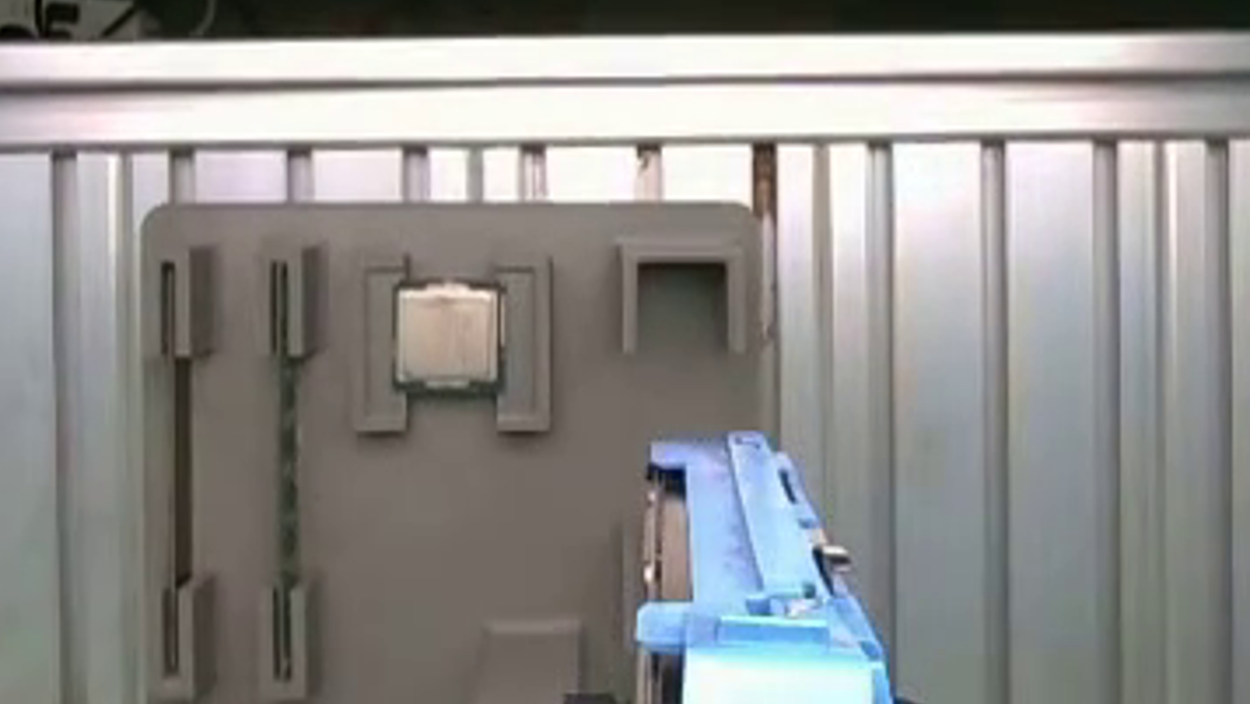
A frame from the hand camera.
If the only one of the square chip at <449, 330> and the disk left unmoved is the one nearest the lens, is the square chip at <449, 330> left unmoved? no
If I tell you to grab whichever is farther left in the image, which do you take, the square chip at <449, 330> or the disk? the square chip
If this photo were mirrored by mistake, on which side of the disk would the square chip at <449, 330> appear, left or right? right
